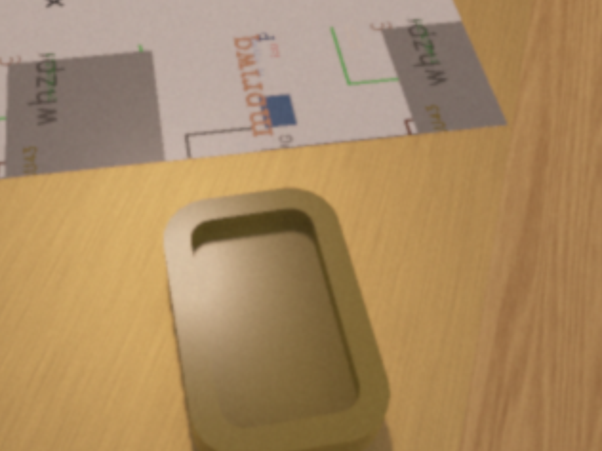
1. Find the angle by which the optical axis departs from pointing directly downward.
35 deg.
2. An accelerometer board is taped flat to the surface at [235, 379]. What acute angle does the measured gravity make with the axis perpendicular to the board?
0 deg.
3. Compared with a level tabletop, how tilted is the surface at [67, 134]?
0 deg.
